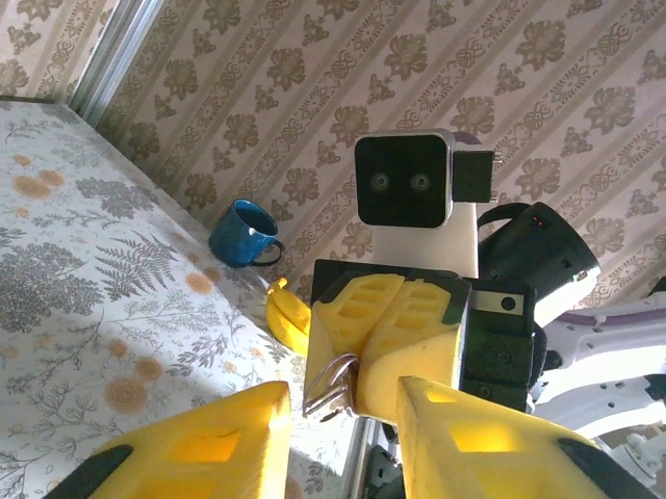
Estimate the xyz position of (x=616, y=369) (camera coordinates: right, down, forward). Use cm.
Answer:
(23.0, 9.8, 32.9)

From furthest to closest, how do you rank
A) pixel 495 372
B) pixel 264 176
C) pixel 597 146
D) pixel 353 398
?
pixel 264 176
pixel 597 146
pixel 495 372
pixel 353 398

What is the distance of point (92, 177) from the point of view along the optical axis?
601 mm

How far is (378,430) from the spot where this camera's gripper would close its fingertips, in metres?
0.57

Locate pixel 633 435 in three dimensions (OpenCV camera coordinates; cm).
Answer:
(86.0, 53.6, 116.3)

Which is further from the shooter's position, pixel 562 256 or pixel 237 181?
pixel 237 181

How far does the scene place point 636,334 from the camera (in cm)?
32.6

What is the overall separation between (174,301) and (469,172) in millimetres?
456

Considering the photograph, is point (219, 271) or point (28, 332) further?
point (219, 271)

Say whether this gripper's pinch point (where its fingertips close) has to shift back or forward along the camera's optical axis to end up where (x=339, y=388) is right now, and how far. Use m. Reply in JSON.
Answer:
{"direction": "forward", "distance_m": 0.020}

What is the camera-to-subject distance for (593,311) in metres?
0.35

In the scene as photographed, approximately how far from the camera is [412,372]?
0.12m

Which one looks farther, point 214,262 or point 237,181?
point 237,181

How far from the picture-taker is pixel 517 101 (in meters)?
0.61

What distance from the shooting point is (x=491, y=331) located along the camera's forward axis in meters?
0.18

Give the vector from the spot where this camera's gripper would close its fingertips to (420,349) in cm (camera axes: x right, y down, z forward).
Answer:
(2.2, -0.6, 2.3)

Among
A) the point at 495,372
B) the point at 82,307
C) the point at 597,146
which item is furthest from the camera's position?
the point at 597,146

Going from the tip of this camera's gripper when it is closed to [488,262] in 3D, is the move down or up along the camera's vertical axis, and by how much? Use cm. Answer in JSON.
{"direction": "up", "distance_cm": 2.7}

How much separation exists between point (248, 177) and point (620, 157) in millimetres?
602

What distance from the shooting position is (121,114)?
74.9 cm

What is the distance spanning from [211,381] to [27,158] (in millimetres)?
392

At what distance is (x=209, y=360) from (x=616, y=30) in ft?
2.33

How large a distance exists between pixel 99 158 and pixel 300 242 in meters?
0.36

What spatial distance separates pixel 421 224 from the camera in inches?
7.15

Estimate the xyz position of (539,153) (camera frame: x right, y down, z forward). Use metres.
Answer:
(0.316, -0.151, 0.627)

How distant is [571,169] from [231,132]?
56.4 centimetres

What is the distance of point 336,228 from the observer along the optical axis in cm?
72.1
